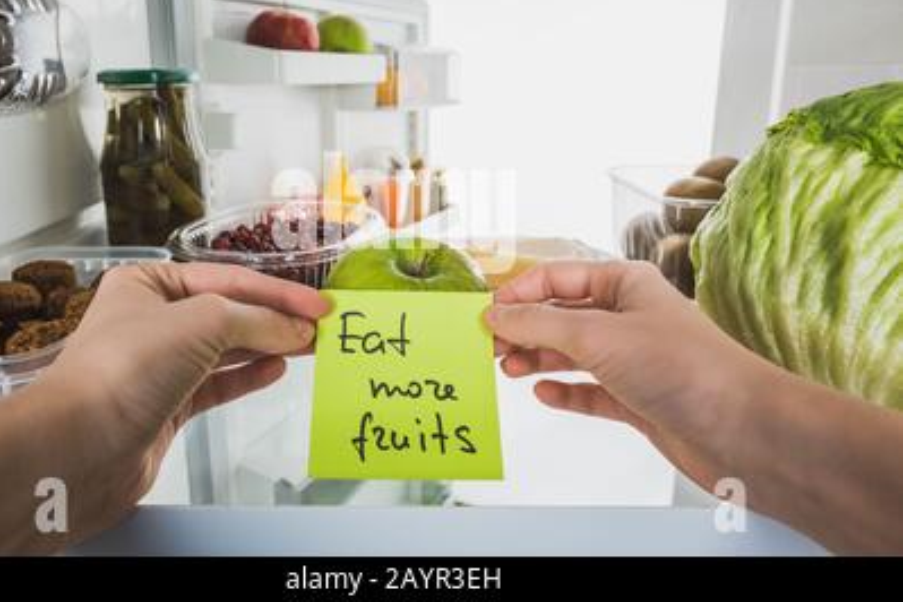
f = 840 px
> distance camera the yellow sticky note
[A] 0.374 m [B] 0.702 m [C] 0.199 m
A
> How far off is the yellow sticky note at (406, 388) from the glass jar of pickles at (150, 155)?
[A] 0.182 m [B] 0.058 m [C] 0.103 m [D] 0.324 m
D
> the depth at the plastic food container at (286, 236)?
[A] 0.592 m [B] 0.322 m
A
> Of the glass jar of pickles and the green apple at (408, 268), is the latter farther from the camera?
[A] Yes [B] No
B
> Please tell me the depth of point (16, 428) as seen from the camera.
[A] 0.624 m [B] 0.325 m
B
